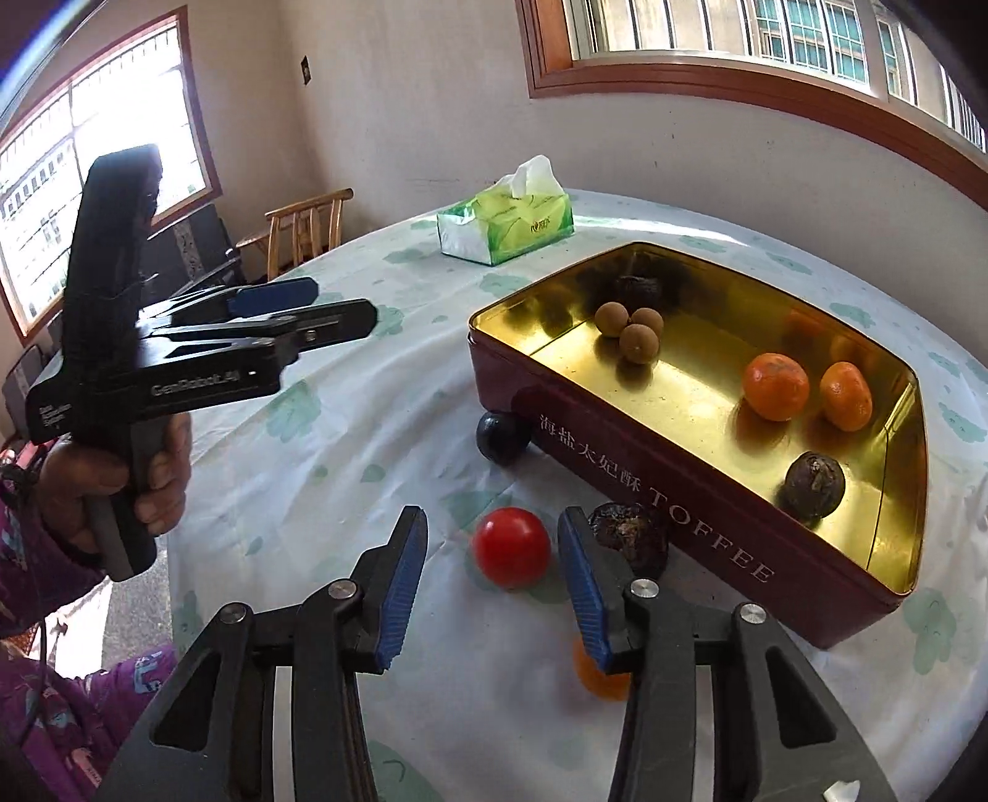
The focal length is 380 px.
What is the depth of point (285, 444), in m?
0.214
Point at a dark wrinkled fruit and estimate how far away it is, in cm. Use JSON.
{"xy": [630, 535], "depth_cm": 12.2}
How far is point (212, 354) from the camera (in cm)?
10.2
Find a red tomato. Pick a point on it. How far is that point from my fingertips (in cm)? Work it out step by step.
Where the fingertips would meet: pixel (496, 524), depth ≈ 12.9 cm
Red tomato: pixel (511, 546), depth ≈ 12.7 cm
Forward = object depth - fingertip depth = 12.7 - 12.9 = -0.2 cm
Right of the fingertips ≈ 0.5 cm
Down from the fingertips ≈ 0.8 cm
Distance = sqrt(forward^2 + right^2 + down^2) = sqrt((-0.2)^2 + 0.5^2 + 0.8^2) = 1.0 cm
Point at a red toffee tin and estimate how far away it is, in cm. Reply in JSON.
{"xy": [692, 494], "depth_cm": 11.8}
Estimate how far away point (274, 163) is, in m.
1.891
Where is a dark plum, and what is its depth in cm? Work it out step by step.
Location: (504, 437)
Opposite edges: (477, 425), (525, 449)
Size in pixels = sqrt((525 - 477)^2 + (449 - 425)^2) = 54 px
Physical size ≈ 2.6 cm
Distance from the camera = focal length * physical size / size in pixels = 380 * 2.6 / 54 = 18.3 cm
